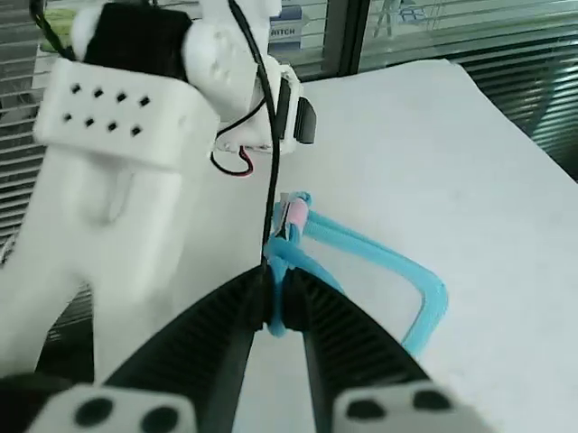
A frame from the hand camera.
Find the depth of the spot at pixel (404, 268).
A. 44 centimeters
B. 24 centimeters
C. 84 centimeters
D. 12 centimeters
A. 44 centimeters
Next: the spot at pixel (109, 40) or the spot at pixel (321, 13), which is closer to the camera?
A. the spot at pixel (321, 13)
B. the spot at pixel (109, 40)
B. the spot at pixel (109, 40)
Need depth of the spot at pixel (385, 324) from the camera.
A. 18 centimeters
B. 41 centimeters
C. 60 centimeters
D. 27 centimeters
B. 41 centimeters
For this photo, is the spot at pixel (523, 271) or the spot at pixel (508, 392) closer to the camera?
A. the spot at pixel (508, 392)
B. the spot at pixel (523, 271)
A. the spot at pixel (508, 392)
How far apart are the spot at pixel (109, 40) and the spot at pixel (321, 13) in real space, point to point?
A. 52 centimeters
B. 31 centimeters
A. 52 centimeters
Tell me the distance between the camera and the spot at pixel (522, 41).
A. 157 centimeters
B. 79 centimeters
B. 79 centimeters
